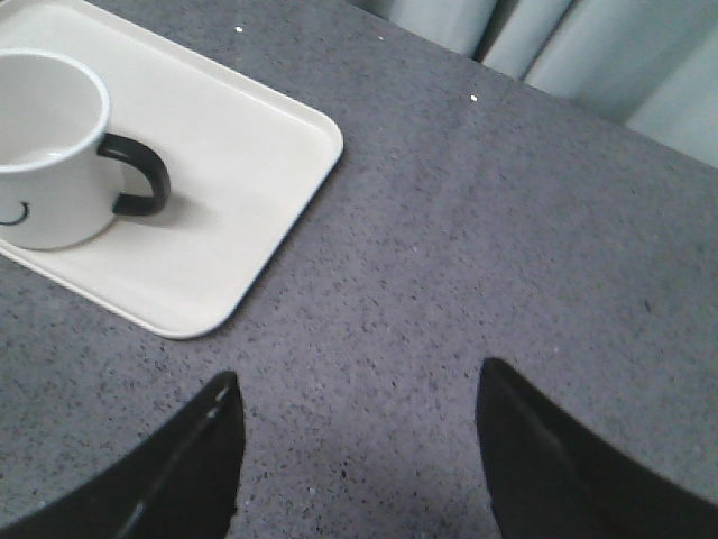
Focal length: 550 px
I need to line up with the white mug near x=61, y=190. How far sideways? To line the gripper up with the white mug, it needs to move 16.8 cm to the left.
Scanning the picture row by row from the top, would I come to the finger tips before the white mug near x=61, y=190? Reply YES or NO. NO.
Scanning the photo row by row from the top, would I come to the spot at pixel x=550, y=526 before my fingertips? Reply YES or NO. NO.
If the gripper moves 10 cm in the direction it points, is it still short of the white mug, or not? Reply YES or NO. YES
